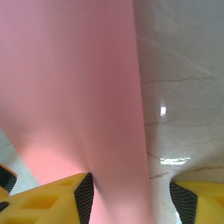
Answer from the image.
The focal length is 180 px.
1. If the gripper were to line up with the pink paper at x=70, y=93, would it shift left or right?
left
